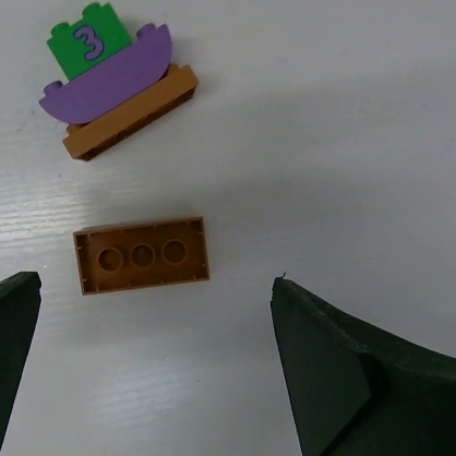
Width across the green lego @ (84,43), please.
20 mm.
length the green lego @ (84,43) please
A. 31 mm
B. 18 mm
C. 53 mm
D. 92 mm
A. 31 mm
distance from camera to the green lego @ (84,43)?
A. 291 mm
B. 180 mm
B. 180 mm
